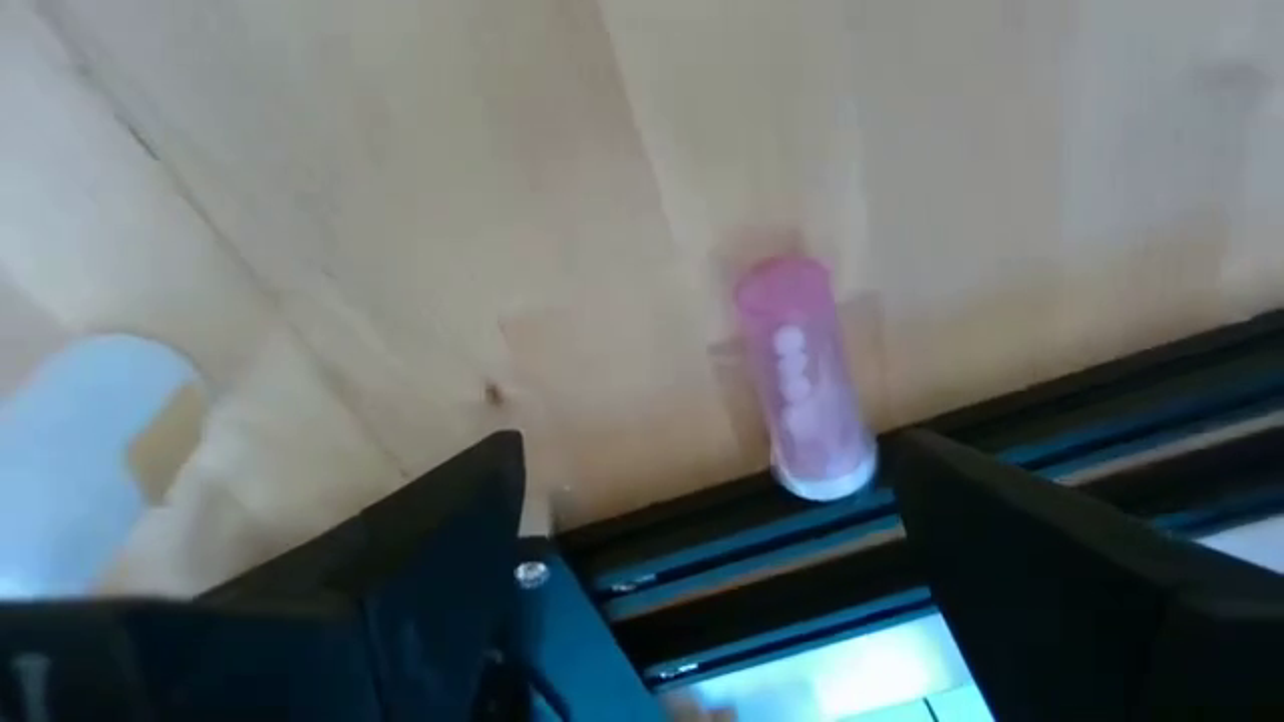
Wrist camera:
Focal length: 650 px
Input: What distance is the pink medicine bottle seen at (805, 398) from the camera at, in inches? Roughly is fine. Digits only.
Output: 7
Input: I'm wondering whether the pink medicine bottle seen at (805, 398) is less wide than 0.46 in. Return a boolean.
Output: False
